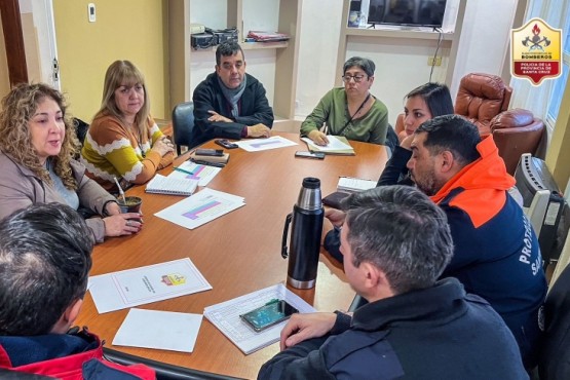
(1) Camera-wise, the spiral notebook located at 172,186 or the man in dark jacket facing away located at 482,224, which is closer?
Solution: the man in dark jacket facing away
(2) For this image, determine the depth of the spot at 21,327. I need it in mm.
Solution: ~1331 millimetres
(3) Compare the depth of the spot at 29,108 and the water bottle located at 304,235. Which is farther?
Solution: the spot at 29,108
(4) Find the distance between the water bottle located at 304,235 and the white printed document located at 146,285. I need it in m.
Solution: ~0.453 metres
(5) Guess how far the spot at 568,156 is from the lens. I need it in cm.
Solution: ~332.1 centimetres
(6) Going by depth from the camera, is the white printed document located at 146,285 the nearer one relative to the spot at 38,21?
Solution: yes
